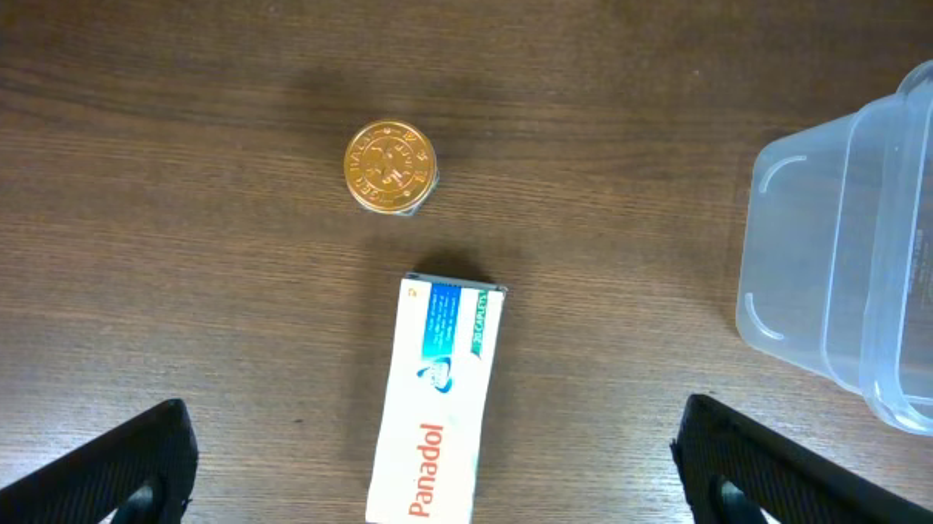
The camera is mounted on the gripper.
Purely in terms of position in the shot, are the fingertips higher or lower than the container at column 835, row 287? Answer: lower
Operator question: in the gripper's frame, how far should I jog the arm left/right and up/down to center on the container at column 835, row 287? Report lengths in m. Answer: right by 0.161 / down by 0.031
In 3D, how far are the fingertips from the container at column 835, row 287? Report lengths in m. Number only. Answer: 0.195
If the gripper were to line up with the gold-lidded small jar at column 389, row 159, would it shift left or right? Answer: left
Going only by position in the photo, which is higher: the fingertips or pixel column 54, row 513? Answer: the fingertips
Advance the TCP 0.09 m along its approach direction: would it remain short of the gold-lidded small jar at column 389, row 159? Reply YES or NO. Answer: YES
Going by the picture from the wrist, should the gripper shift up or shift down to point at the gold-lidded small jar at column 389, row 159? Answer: up
